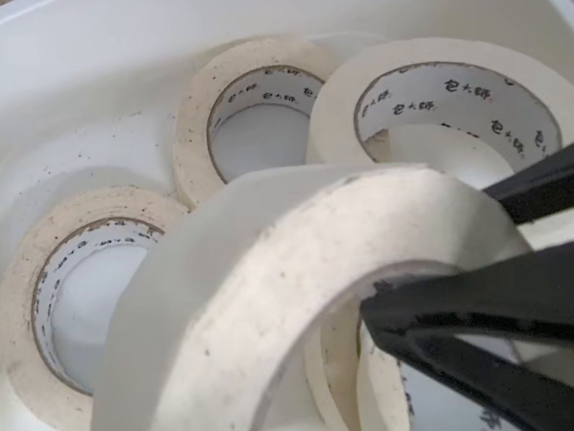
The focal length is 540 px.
### Where along the depth axis is the spot at (119, 369), counting from the camera?
9.7 cm

### camera to the spot at (265, 398) distance pls
8.7 cm

### What's nearer the camera in this picture, the spot at (480, 201) or the spot at (513, 31)?
the spot at (480, 201)

### Which is further into the scene, the spot at (494, 235) or the spot at (100, 79)?
the spot at (100, 79)

### the camera and the spot at (298, 329) less than 20 cm apart?
yes

### How far from the spot at (265, 398) is the spot at (100, 79)?
25.1 cm

### Between the spot at (298, 329) and the spot at (119, 369), how far is it?
3.5 cm

